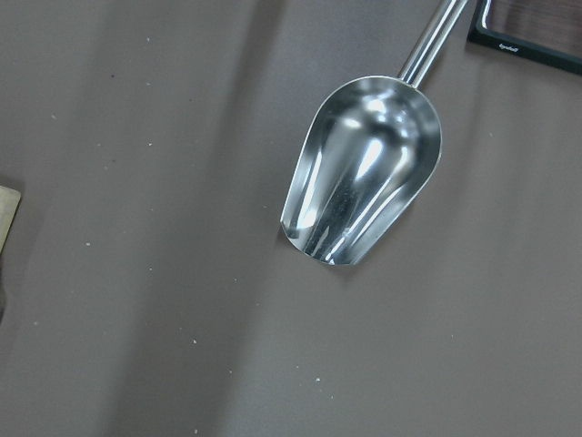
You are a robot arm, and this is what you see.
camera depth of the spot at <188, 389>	33 centimetres
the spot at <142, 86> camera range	35 centimetres
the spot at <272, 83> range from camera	36 centimetres
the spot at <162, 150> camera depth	35 centimetres
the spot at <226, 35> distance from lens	36 centimetres
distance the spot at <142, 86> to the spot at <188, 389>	25 centimetres
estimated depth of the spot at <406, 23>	36 centimetres
